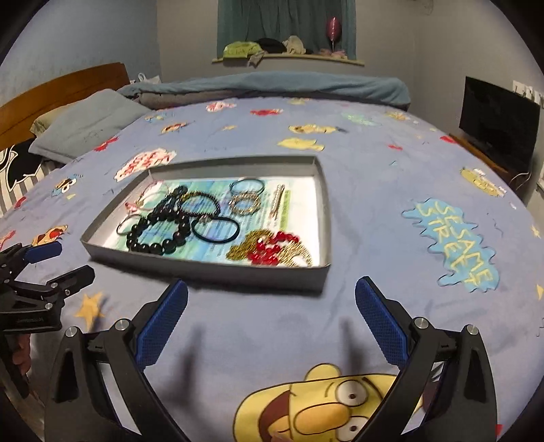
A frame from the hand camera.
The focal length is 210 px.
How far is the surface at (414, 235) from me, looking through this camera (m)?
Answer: The surface at (414, 235) has a depth from the camera of 0.199 m.
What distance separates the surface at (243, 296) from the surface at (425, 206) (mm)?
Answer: From the surface at (243, 296) to the surface at (425, 206) it is 263 mm.
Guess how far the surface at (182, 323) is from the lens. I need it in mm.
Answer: The surface at (182, 323) appears at a camera distance of 144 mm.
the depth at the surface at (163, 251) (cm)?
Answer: The z-distance from the camera to the surface at (163, 251) is 20.7 cm.
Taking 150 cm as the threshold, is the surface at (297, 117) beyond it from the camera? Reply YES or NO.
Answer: NO.
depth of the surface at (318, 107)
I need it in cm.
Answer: The z-distance from the camera to the surface at (318, 107) is 76.2 cm.
